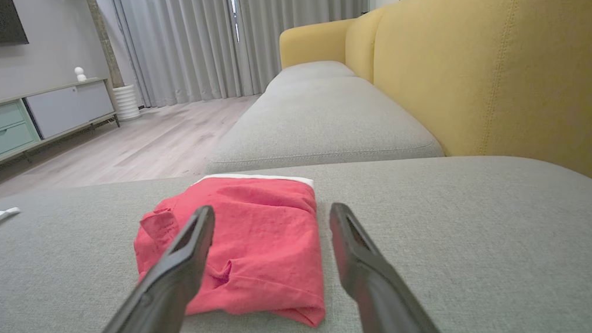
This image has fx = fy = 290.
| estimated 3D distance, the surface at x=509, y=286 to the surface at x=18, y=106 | 267.7 cm |
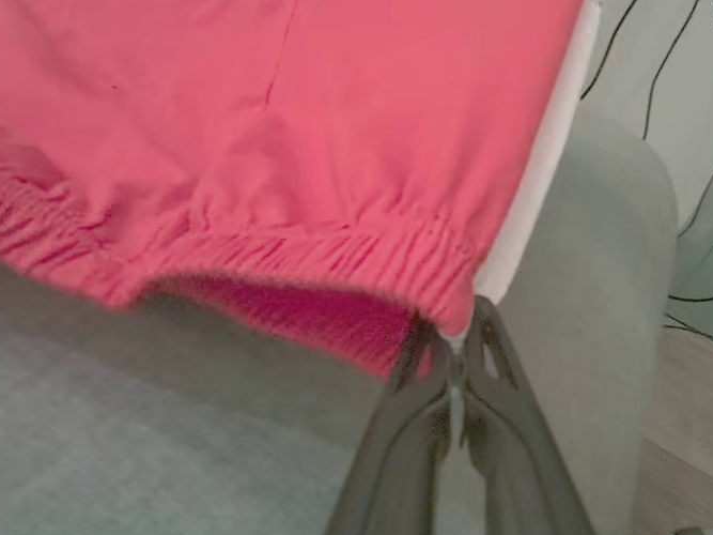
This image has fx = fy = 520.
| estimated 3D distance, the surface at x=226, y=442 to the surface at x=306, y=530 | 3.2 cm |
